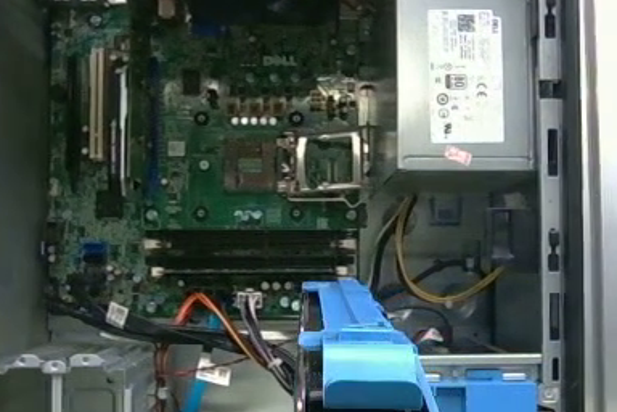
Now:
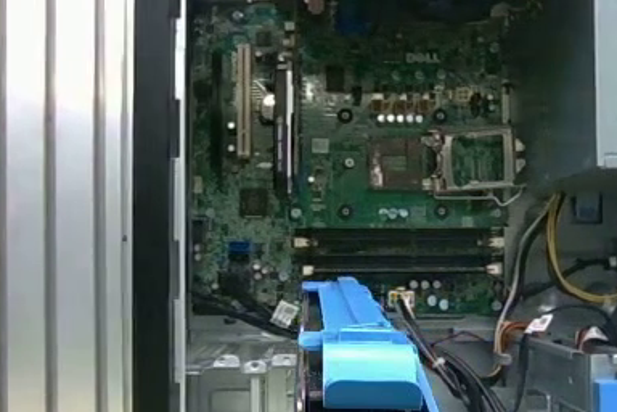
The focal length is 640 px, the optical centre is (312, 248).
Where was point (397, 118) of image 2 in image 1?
[251, 120]
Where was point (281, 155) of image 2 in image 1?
[115, 158]
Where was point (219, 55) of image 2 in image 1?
[76, 59]
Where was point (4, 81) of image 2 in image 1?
out of view
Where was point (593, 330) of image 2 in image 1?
[431, 332]
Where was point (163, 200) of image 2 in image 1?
out of view
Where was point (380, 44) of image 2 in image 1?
[236, 47]
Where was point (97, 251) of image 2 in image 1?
out of view
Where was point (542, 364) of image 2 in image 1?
hidden
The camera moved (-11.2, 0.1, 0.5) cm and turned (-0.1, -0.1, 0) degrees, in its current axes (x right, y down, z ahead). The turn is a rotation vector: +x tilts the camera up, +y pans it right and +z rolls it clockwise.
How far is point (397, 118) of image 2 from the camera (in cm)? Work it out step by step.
Match in image 1: (251, 120)
Lens distortion: small
Corrected for the turn = (251, 120) rotated by (0.1, 0.1, 0) degrees = (252, 119)
Disparity in x = 252 − 397 = -145 px
Pixels from centre = 252 − 312 = -60 px
Depth = (focal length × move right − pixels from centre × move ahead) ÷ disparity = (640 × (-11.2) − (-60) × 0.5) ÷ (-145) = (-7168 − (-30)) ÷ (-145) = -7138 ÷ (-145) = 49.2 cm
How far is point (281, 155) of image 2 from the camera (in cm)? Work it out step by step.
Match in image 1: (115, 158)
Lens distortion: small
Corrected for the turn = (115, 158) rotated by (0.1, 0.1, 0) degrees = (116, 157)
Disparity in x = 116 − 281 = -165 px
Pixels from centre = 116 − 312 = -196 px
Depth = (focal length × move right − pixels from centre × move ahead) ÷ disparity = (640 × (-11.2) − (-196) × 0.5) ÷ (-165) = (-7168 − (-98)) ÷ (-165) = -7070 ÷ (-165) = 42.8 cm
